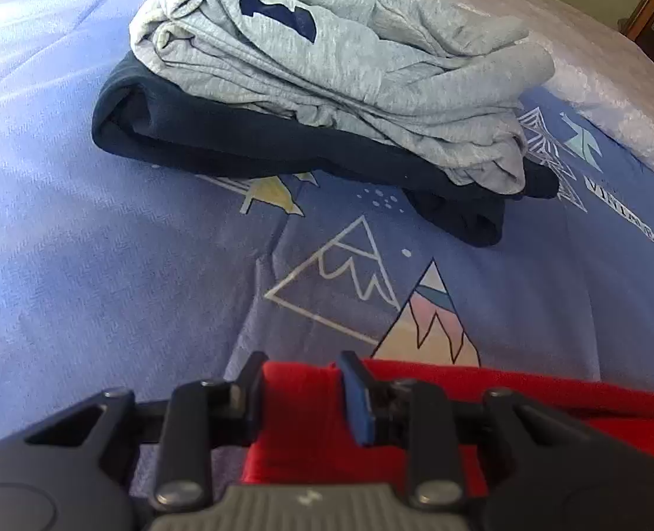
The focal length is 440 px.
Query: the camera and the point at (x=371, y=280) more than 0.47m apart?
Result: no
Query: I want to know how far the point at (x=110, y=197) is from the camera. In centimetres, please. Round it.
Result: 22cm
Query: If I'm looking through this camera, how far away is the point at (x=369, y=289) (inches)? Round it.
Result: 10in
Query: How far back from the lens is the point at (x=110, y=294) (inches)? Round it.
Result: 7in
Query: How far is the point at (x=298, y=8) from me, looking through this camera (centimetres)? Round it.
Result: 21cm
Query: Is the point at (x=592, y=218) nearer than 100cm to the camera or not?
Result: yes
